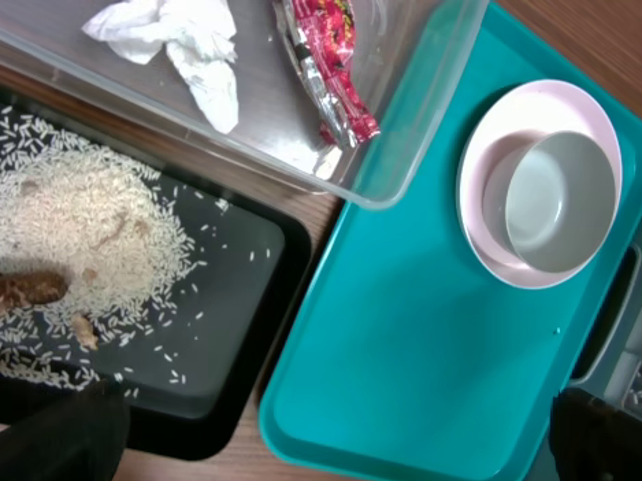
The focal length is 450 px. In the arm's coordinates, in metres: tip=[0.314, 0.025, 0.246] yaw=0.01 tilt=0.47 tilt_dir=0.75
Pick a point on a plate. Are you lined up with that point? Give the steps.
Plate: at (548, 107)
Going straight down, the gripper lands at: (220, 246)
Offset right in the image: about 0.288 m
Offset up in the image: about 0.116 m
Image right, in the arm's axes = (cos(yaw), sin(yaw)) = (cos(0.01), sin(0.01)) = (1.000, 0.010)
Image up, in the arm's axes = (-sin(yaw), cos(yaw)) = (-0.010, 1.000)
Move = offset right * image right + offset up * image up = 0.288 * (1.000, 0.010) + 0.116 * (-0.010, 1.000) = (0.287, 0.119) m
Target = tip + move = (0.314, 0.025) + (0.287, 0.119) = (0.601, 0.144) m
Distance to move = sqrt(0.287^2 + 0.119^2) = 0.311 m
Lined up (within 0.02 m)? 0.311 >= 0.02, so no
